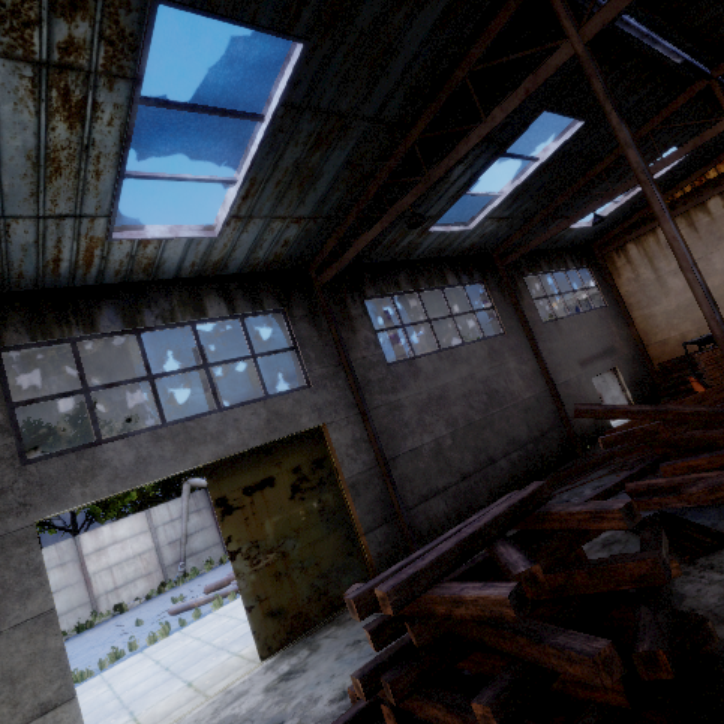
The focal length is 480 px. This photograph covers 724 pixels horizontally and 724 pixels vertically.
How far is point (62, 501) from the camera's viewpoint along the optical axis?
8.50m

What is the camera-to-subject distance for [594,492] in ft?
35.3

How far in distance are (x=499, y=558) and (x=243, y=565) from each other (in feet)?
21.3

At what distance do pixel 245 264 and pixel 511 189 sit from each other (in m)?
7.62

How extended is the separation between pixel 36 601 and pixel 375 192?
9.25 m

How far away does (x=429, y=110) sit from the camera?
28.1 ft

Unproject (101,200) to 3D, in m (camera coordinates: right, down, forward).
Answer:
(-4.05, -2.56, 7.79)

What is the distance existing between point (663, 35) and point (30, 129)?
11363 mm

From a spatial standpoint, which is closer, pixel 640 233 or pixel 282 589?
pixel 282 589

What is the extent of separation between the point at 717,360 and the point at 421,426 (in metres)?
8.65

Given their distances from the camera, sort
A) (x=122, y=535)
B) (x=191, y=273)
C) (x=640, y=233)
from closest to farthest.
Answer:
1. (x=191, y=273)
2. (x=640, y=233)
3. (x=122, y=535)

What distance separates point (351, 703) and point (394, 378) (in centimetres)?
770

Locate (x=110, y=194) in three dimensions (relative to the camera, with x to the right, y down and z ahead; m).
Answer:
(-3.90, -2.64, 7.74)

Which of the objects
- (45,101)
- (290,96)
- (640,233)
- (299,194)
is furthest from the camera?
(640,233)

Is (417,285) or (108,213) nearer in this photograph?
(108,213)

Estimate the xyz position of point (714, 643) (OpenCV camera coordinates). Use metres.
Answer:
(3.67, 2.92, 4.82)

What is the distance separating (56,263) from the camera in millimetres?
8798

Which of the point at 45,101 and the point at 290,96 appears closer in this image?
the point at 45,101

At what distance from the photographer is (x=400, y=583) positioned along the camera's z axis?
483 cm

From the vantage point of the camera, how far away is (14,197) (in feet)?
23.4

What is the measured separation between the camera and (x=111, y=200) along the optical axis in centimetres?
787

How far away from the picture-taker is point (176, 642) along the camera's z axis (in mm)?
13794

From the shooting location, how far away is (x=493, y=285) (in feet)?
55.4
